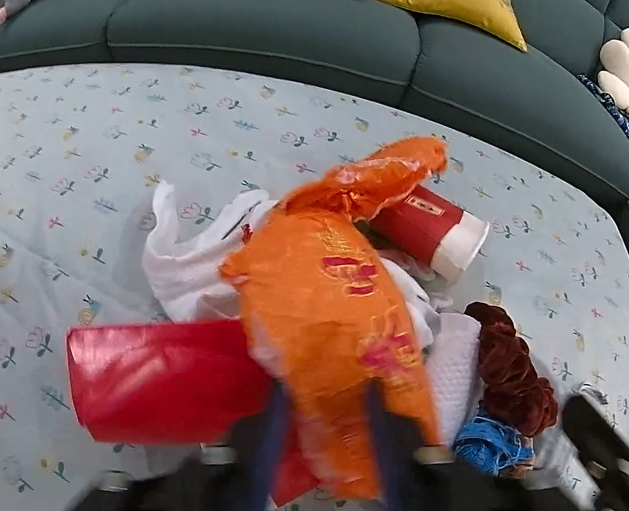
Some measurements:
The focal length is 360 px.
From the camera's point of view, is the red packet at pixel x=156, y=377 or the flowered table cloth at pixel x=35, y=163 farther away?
the flowered table cloth
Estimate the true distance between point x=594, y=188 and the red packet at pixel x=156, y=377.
39.6 inches
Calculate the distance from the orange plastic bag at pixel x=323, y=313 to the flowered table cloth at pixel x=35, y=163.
11.7 inches
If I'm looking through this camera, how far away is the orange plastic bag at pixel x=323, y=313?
4.8 inches
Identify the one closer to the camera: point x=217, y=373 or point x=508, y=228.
point x=217, y=373
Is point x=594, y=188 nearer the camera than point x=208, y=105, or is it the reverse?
point x=208, y=105
